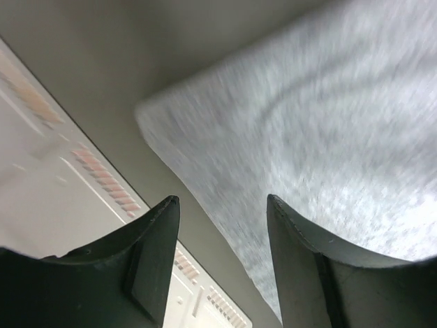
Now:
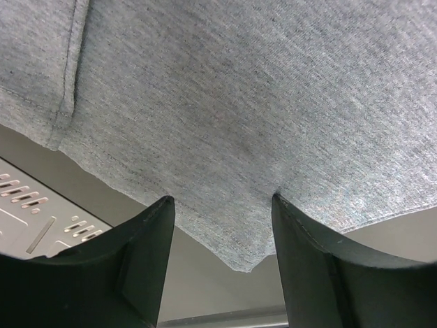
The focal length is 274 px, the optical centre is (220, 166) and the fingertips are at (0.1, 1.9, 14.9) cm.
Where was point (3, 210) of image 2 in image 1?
[180, 281]
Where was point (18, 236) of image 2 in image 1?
[188, 302]
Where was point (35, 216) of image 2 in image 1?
[195, 286]
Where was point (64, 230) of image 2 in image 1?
[207, 297]
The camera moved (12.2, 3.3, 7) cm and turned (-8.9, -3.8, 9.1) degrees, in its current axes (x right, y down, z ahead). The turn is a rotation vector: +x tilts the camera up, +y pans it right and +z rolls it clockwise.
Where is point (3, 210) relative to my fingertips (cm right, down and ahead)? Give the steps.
In image 1: (180, 281)
Lens distortion: small
Without the rotation = (180, 281) rotated by (8.9, 3.8, -9.1) degrees = (214, 236)
Parallax in x = 214 - 3 = 211 px
Pixels from centre = 214 - 220 = -6 px
Depth = (focal length * move right - pixels from centre * move ahead) / parallax = (274 * 12.2 - (-6) * 7) / 211 = (3342.8 - (-42)) / 211 = 3384.8 / 211 = 16.0 cm
Right of the camera: about -12.9 cm
Down from the camera: about 2.6 cm
Offset = (right, down, depth) - fingertips = (-12.9, 2.6, 16.0) - (0.1, 1.9, 14.9) = (-13.0, 0.7, 1.1) cm
Between the fingers? no
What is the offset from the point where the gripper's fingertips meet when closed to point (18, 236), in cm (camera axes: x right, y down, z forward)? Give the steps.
In image 1: (188, 302)
Lens distortion: small
Without the rotation = (188, 302) rotated by (8.9, 3.8, -9.1) degrees = (225, 254)
Parallax in x = 225 - 18 = 207 px
Pixels from centre = 225 - 220 = 5 px
Depth = (focal length * move right - pixels from centre * move ahead) / parallax = (274 * 12.2 - 5 * 7) / 207 = (3342.8 - 35) / 207 = 3307.8 / 207 = 16.0 cm
Right of the camera: about -12.0 cm
Down from the camera: about 4.1 cm
Offset = (right, down, depth) - fingertips = (-12.0, 4.1, 16.0) - (0.1, 1.9, 14.9) = (-12.1, 2.2, 1.1) cm
Between the fingers? no
